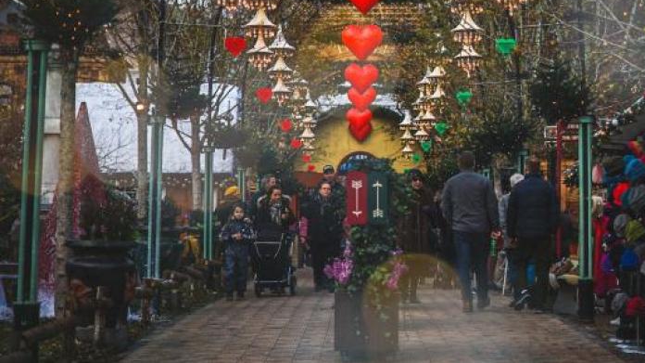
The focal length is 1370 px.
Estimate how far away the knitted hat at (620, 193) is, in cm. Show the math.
Edge pixels: (627, 181), (616, 205)
Actual span ≈ 30.1 cm
Span in pixels = √((627 − 616)² + (205 − 181)²) = 26 px
Distance = focal length × actual span ÷ span in pixels = 1370 × 30.1 ÷ 26 = 1586.0 cm
